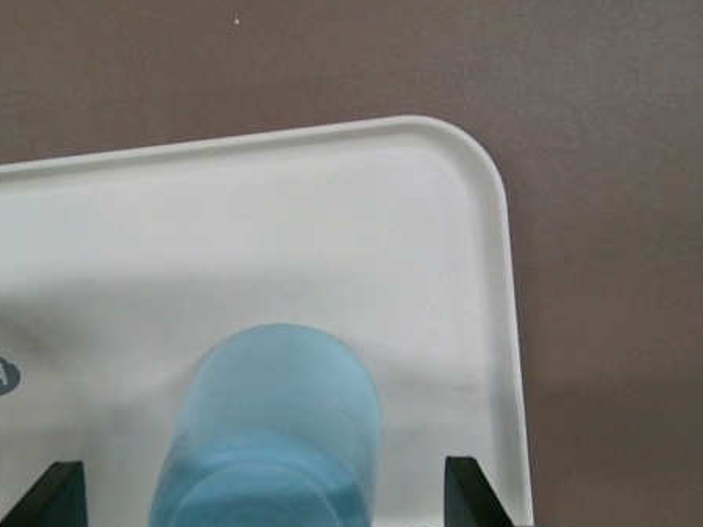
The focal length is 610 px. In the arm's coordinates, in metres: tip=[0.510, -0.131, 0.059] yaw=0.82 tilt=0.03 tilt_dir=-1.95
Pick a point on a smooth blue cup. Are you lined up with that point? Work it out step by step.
Smooth blue cup: at (264, 491)
Going straight down, the gripper lands at: (268, 470)
Error right in the picture ≈ 0.002 m
Error up in the picture ≈ 0.007 m, ignoring height (the point only appears below the landing spot because of the viewpoint)
Picture right, in the arm's axes = (cos(yaw), sin(yaw)) = (cos(0.82), sin(0.82)) = (0.682, 0.731)
Picture up, in the arm's axes = (-sin(yaw), cos(yaw)) = (-0.731, 0.682)
Move = error right × picture right + error up × picture up = 0.002 × (0.682, 0.731) + 0.007 × (-0.731, 0.682) = (-0.004, 0.006) m
Target = tip + move = (0.510, -0.131) + (-0.004, 0.006) = (0.506, -0.125) m
Length of the move = √((-0.004)² + 0.006²) = 0.007 m
Lined up (within 0.02 m)? 0.007 < 0.02, so yes
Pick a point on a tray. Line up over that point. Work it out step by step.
Tray: at (77, 280)
Going straight down, the gripper lands at: (268, 470)
Error right in the picture ≈ -0.078 m
Error up in the picture ≈ 0.042 m
Picture right, in the arm's axes = (cos(yaw), sin(yaw)) = (cos(0.82), sin(0.82)) = (0.682, 0.731)
Picture up, in the arm's axes = (-sin(yaw), cos(yaw)) = (-0.731, 0.682)
Move = error right × picture right + error up × picture up = -0.078 × (0.682, 0.731) + 0.042 × (-0.731, 0.682) = (-0.084, -0.028) m
Target = tip + move = (0.510, -0.131) + (-0.084, -0.028) = (0.426, -0.159) m
Length of the move = √((-0.084)² + (-0.028)²) = 0.089 m
Lined up before the move (within 0.02 m)? 0.089 ≥ 0.02, so no
